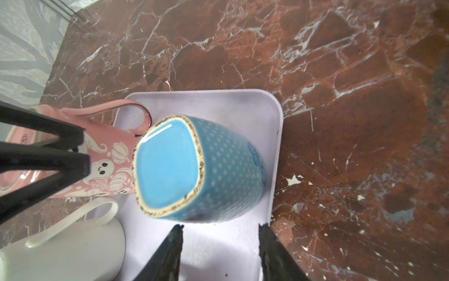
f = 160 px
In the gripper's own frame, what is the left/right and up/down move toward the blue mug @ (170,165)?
In gripper coordinates, pointing the fingers straight at the blue mug @ (170,165) calls for a shift of 0.026m to the left and 0.037m up.
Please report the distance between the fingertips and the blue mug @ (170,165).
The blue mug @ (170,165) sits 0.046m from the gripper's fingertips.
